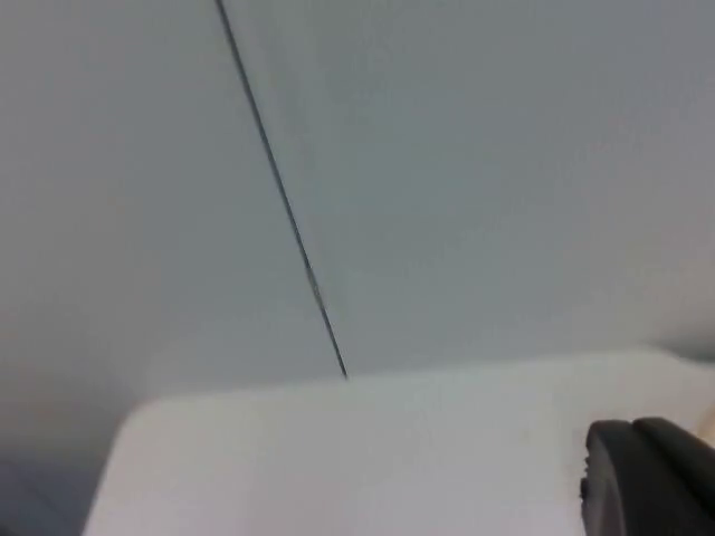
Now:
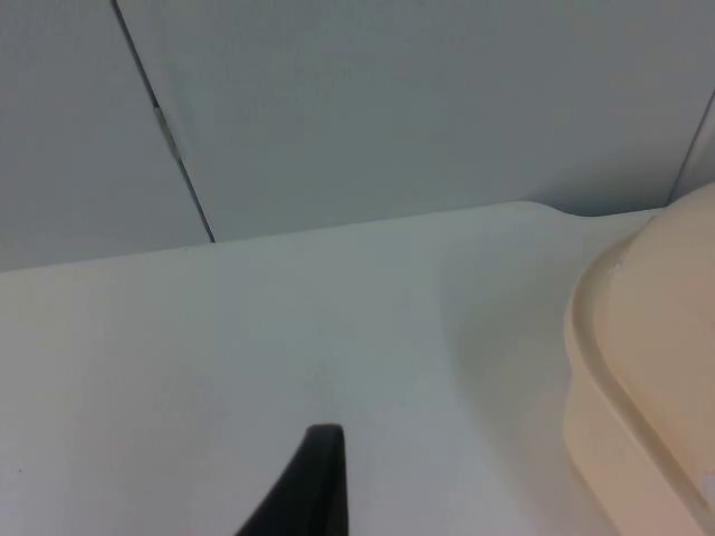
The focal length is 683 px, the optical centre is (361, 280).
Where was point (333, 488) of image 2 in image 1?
on the gripper
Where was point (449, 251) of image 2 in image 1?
[569, 414]
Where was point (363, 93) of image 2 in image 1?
[485, 270]
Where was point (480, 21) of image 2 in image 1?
[591, 211]
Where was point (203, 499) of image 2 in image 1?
out of view
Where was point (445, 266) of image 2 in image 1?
[565, 428]
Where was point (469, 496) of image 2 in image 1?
out of view
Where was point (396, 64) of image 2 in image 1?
[514, 246]
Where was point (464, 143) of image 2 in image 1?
[580, 312]
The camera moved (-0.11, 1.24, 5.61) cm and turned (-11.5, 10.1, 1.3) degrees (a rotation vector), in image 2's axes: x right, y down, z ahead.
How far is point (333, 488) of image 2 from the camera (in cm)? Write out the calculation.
Match in image 1: it moves with the camera, so can't triangulate
Depth ≈ 9.4 cm
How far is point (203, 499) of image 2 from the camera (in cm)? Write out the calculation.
Match in image 1: out of view, so can't triangulate
Depth ≈ 44.5 cm
